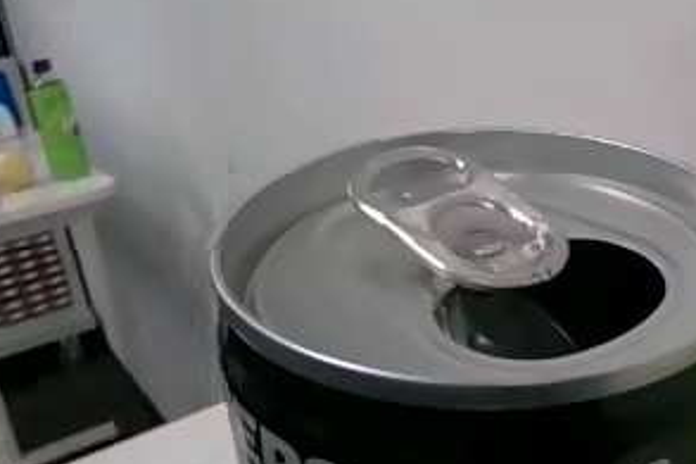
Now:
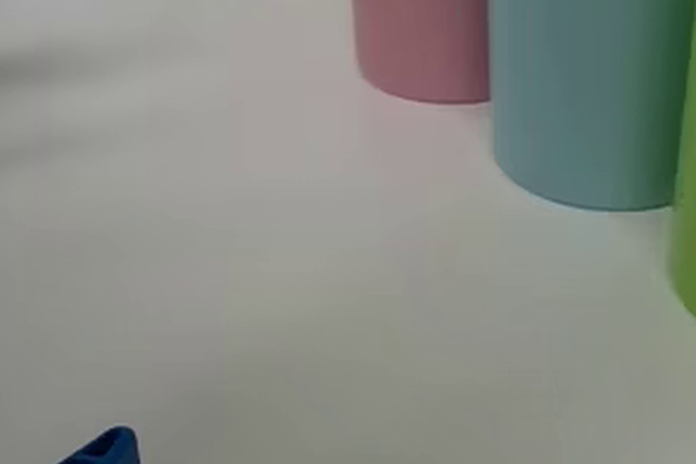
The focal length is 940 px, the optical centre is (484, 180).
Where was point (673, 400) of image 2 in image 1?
out of view
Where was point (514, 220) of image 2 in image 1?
out of view
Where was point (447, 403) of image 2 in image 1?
out of view
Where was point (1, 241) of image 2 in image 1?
out of view
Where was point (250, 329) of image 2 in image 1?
out of view
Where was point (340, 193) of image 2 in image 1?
out of view
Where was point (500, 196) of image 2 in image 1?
out of view
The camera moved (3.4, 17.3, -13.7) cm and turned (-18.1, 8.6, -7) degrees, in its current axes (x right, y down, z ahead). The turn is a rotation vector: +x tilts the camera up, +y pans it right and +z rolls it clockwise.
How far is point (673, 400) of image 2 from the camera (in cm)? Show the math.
Same point in image 1: out of view, so can't triangulate
Estimated depth ≈ 42.7 cm
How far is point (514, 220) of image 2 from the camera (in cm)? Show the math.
Same point in image 1: out of view, so can't triangulate
Estimated depth ≈ 54.9 cm
